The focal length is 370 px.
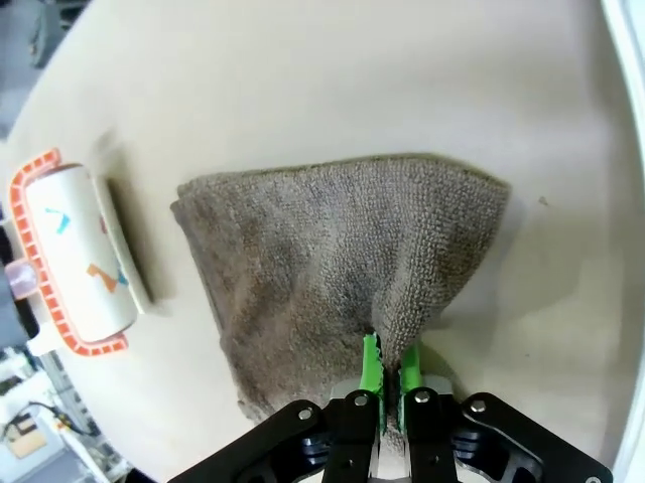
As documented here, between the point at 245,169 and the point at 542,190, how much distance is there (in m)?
0.13

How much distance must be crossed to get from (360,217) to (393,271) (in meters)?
0.02

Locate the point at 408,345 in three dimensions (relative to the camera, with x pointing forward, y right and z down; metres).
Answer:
(0.126, 0.033, 0.033)

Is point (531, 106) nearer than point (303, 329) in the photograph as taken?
Yes

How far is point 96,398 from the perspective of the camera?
1.583 ft

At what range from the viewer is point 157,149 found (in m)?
0.20

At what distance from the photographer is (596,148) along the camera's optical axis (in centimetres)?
9.2

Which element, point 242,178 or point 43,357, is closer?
point 242,178

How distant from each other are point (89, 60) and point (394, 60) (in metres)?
0.23

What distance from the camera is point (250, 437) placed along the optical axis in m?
0.09

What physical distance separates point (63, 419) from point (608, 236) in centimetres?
224.0

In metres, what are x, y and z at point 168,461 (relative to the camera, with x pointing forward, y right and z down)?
(0.398, -0.192, 0.272)

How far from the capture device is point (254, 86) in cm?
15.0

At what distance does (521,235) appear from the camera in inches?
4.53

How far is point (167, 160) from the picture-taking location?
0.636 ft

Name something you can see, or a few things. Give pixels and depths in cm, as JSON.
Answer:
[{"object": "brown terry cloth", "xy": [323, 253], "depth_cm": 14.6}]

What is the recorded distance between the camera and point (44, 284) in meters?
0.20

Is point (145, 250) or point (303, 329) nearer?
point (303, 329)
